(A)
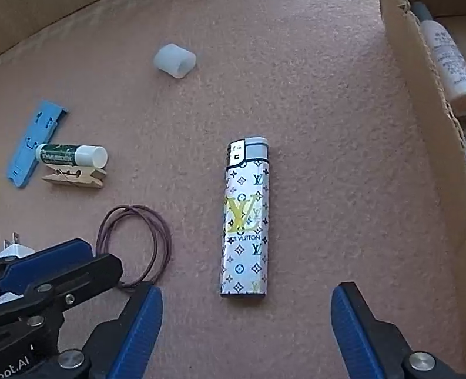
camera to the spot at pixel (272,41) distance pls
22.7 cm
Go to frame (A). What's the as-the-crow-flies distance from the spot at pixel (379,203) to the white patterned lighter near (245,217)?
6.5 cm
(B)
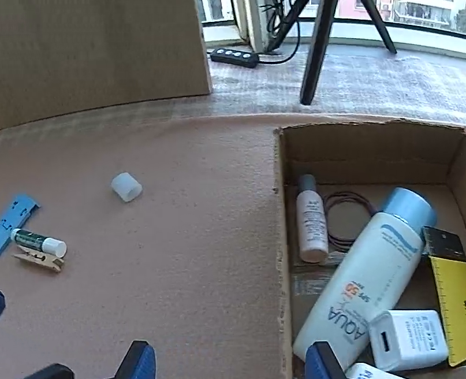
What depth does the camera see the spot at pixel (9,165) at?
41.1 cm
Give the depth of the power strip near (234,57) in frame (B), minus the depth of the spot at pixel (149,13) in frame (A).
16.5 cm
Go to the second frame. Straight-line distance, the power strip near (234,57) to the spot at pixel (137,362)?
43.3 cm
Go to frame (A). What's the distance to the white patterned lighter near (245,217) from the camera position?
17.4 cm
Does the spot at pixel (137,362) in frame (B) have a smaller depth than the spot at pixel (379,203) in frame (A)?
yep
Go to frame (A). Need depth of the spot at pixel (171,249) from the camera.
19.5 cm
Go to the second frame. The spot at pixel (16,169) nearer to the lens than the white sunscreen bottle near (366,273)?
nope
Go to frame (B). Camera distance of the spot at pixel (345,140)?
26.9 cm
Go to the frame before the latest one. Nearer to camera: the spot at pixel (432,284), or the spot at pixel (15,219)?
the spot at pixel (432,284)
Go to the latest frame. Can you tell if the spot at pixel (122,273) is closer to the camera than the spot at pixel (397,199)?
nope
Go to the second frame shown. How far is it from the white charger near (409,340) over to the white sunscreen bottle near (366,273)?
5.2 cm
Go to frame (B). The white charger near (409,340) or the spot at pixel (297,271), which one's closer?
the white charger near (409,340)
